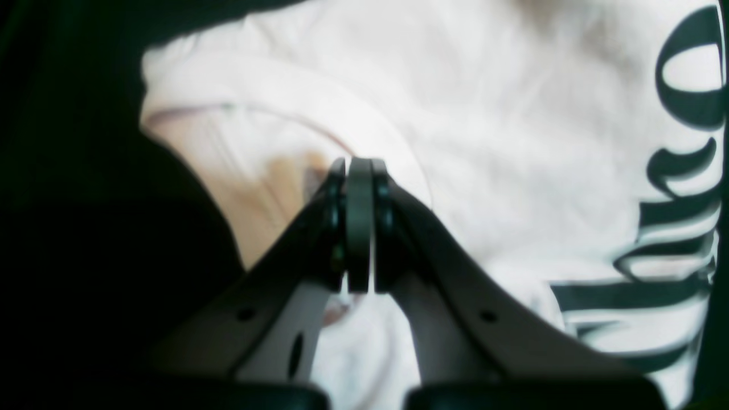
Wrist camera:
camera to pixel x=618, y=106 distance pls
Answer in cm.
15.3
Is pixel x=405, y=343 at less than 26 cm from the camera? Yes or no?
yes
Distance of pixel x=88, y=164 from the lens? Answer in cm.
17.0
I'd like to know the distance between pixel x=405, y=343 and pixel x=88, y=164. Answer in cm.
20.5
Say the depth of pixel x=303, y=124. Answer in cm.
15.9
